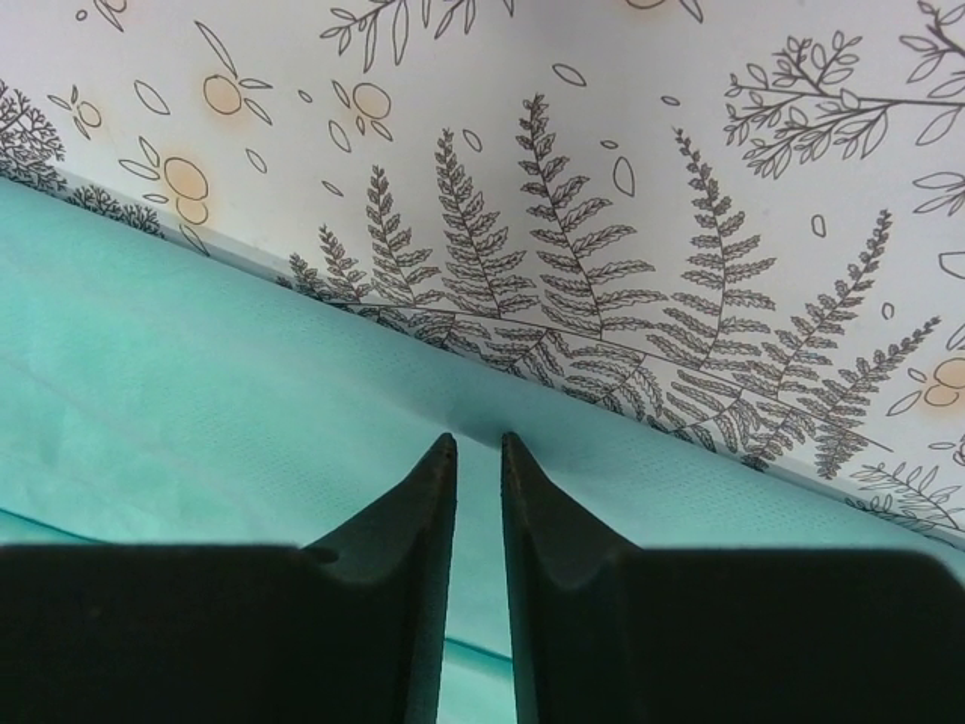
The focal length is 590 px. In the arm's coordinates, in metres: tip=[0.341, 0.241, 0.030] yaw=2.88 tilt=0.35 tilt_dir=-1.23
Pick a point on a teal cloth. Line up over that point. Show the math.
Teal cloth: at (189, 400)
Spot straight below the gripper: (488, 411)
Gap right in the picture ~ -0.095 m
Gap up in the picture ~ -0.011 m
Picture right, in the arm's axes = (cos(yaw), sin(yaw)) = (cos(2.88), sin(2.88)) = (-0.966, 0.259)
Picture up, in the arm's axes = (-sin(yaw), cos(yaw)) = (-0.259, -0.966)
Move = gap right * picture right + gap up * picture up = -0.095 * (-0.966, 0.259) + (-0.011) * (-0.259, -0.966) = (0.095, -0.014) m
Goal = tip + move = (0.341, 0.241) + (0.095, -0.014) = (0.436, 0.227) m
Length of the move = sqrt(0.095**2 + (-0.014)**2) = 0.096 m
Already lined up (within 0.02 m)? 0.096 >= 0.02, so no
